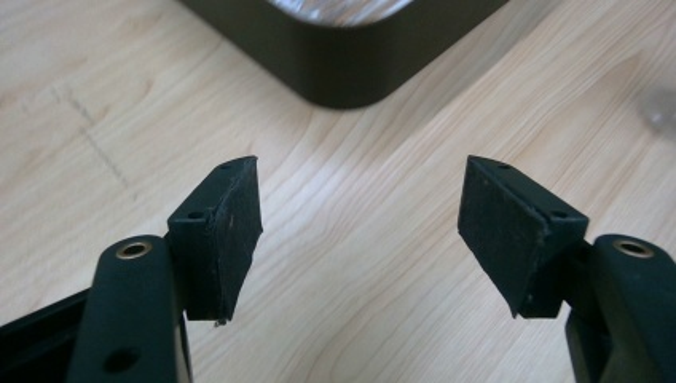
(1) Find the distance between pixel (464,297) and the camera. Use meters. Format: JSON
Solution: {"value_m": 0.169}
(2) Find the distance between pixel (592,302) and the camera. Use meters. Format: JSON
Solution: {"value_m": 0.069}
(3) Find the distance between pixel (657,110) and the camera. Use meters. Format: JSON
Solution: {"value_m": 0.220}
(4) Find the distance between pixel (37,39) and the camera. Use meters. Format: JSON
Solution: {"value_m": 0.270}
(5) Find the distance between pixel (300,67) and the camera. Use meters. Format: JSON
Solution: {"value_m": 0.209}
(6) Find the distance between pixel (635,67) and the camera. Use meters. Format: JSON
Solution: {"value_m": 0.239}
